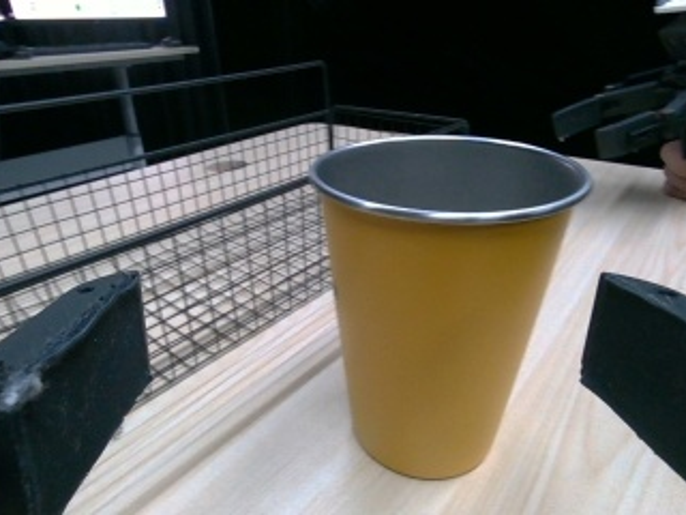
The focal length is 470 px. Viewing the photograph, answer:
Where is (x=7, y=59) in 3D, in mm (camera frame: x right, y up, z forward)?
(-1013, 599, 1342)

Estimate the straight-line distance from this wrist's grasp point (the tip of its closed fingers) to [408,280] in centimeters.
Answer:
2.0

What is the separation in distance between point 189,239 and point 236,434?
213mm

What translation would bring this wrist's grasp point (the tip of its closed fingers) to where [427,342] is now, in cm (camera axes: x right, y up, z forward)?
(1.9, -1.9, 2.5)

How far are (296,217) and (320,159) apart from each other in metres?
0.25

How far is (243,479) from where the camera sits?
174 millimetres

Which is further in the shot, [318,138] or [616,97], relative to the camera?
[318,138]

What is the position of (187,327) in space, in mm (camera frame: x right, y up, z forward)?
(-89, -40, 260)

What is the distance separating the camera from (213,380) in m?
0.22

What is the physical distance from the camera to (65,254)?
354 mm

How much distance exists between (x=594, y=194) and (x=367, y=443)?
37.1 cm

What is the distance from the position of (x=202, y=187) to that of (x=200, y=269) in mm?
195

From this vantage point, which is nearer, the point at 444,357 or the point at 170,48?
the point at 444,357

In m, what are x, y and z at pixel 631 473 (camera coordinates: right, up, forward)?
(0.107, -0.080, 0.176)

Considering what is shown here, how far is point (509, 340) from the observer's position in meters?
0.14

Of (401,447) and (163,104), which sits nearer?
(401,447)

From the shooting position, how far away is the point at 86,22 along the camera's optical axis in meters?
1.75

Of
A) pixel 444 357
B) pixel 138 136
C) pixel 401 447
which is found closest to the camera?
pixel 444 357

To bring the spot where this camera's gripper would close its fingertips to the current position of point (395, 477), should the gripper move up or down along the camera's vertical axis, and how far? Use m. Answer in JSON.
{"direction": "down", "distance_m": 0.076}

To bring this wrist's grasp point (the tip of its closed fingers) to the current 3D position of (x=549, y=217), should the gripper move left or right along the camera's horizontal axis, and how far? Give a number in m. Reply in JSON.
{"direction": "right", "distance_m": 0.048}

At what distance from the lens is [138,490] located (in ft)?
0.56

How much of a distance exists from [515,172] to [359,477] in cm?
12.7

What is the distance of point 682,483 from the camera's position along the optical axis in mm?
173

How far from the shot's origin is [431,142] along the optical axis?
0.601 ft

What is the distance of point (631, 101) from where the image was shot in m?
0.41

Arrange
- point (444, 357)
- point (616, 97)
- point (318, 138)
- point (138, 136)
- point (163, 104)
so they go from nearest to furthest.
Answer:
point (444, 357), point (616, 97), point (318, 138), point (138, 136), point (163, 104)

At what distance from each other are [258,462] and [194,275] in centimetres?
16.6
